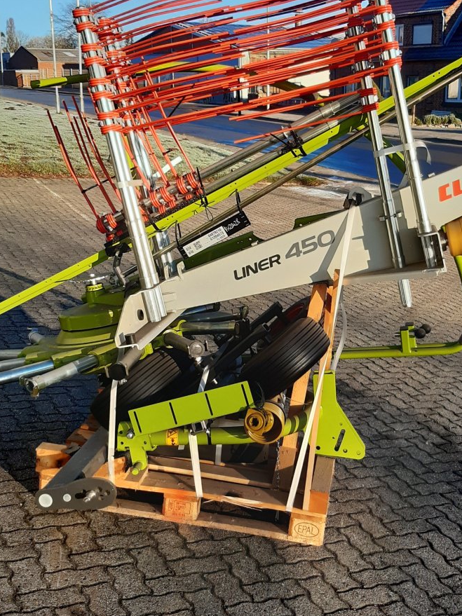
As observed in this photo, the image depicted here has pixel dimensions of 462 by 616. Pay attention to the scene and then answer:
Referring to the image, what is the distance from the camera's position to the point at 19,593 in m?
3.81

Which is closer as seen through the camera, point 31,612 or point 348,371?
point 31,612

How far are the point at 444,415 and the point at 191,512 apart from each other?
2.45 m

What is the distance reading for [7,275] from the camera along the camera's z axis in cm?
933

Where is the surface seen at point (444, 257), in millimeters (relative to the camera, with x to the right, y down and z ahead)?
(1039, -247, 4125)

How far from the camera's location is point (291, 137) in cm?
448

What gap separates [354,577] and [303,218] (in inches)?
71.9

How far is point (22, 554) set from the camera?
13.5 feet

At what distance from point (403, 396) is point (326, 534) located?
2157 millimetres

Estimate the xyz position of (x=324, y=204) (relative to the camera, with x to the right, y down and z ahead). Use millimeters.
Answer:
(1698, -1876, 15496)

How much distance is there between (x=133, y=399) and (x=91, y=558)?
30.5 inches

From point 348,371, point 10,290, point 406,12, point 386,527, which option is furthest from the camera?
point 406,12

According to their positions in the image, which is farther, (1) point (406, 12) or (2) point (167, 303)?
(1) point (406, 12)

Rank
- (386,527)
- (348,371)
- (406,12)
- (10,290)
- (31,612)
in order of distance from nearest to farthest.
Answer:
(31,612) < (386,527) < (348,371) < (10,290) < (406,12)

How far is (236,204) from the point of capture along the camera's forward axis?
4.49 metres

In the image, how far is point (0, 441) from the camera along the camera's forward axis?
17.4 ft

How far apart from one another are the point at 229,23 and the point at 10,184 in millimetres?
13228

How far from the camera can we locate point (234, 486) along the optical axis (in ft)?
14.2

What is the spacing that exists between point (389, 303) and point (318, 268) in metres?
5.12

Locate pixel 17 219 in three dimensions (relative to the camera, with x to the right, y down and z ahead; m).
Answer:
(-3.14, -1.31, 12.86)

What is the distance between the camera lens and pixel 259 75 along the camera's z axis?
3.90 metres

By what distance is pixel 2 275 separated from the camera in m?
9.31
